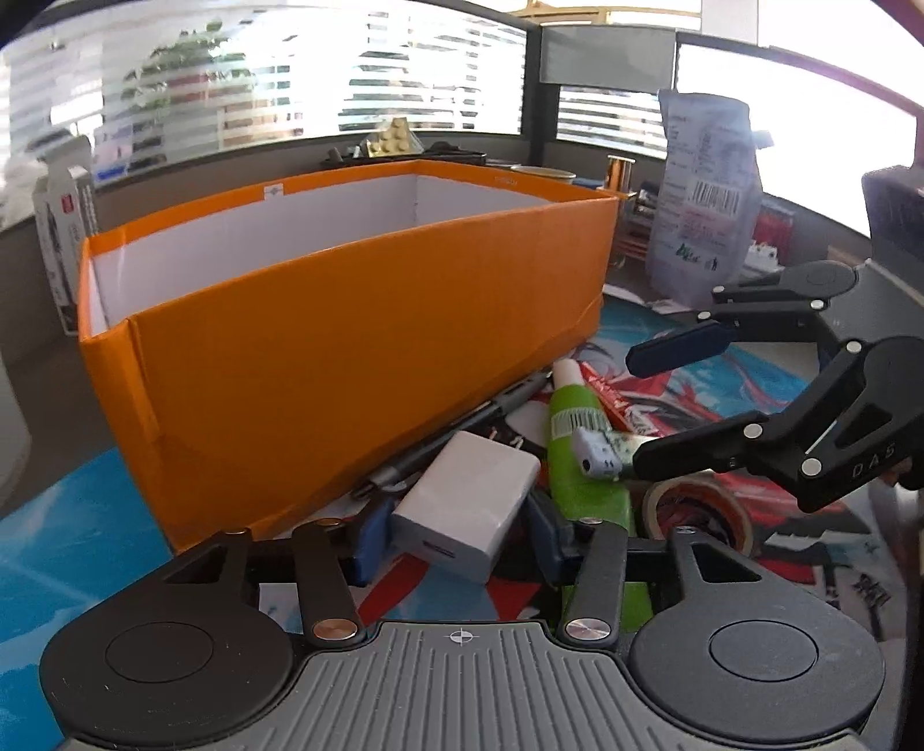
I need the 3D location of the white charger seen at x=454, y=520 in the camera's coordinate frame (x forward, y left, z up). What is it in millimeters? [134, 3, -39]
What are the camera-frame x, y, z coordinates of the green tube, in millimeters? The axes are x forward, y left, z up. [161, -45, -38]
